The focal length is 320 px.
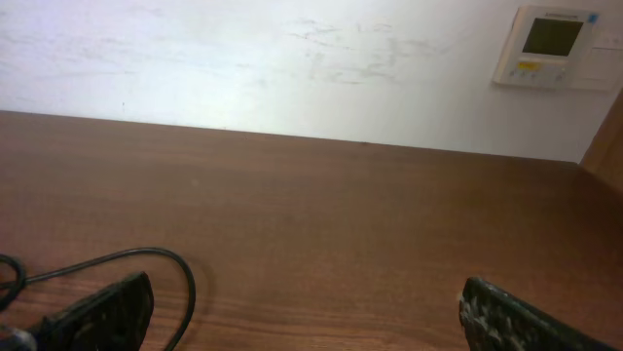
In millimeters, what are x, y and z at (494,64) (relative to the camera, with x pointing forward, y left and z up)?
(557, -331, 195)

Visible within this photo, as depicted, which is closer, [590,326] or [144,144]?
[590,326]

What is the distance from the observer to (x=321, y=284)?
314mm

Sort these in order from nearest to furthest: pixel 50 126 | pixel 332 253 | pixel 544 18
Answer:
pixel 332 253 < pixel 544 18 < pixel 50 126

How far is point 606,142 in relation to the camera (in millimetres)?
594

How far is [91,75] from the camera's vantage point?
57.9cm

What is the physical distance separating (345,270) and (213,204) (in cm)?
19.1

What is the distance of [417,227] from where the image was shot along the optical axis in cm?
40.8

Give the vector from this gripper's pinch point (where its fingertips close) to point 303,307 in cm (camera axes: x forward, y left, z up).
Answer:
(19.3, 0.5, -8.6)

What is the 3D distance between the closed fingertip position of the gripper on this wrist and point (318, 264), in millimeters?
249

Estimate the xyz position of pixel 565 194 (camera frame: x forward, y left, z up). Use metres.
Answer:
(0.525, -0.430, -0.033)

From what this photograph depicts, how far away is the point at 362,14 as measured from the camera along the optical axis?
52.1 centimetres

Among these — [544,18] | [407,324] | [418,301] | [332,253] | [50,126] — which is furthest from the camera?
[50,126]

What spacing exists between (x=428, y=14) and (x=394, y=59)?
0.285 ft

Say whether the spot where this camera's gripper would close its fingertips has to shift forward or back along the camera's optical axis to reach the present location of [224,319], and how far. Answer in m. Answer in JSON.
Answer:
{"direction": "forward", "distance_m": 0.176}

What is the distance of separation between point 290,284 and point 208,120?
16.36 inches

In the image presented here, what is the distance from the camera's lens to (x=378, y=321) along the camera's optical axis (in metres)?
0.282

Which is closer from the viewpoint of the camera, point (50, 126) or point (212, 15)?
point (212, 15)

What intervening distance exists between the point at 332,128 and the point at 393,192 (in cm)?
20.3

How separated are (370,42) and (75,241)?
0.508m

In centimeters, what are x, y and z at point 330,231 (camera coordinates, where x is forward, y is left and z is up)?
(38.5, -2.6, -6.9)

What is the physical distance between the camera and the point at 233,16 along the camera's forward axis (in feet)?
1.728

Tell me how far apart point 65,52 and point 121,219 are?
395 millimetres

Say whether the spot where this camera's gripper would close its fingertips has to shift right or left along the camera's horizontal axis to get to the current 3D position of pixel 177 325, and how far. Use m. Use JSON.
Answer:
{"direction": "left", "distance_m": 0.109}

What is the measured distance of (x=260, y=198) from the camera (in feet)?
1.424

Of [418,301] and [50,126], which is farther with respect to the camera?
[50,126]

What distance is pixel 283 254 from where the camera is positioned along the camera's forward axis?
1.129ft
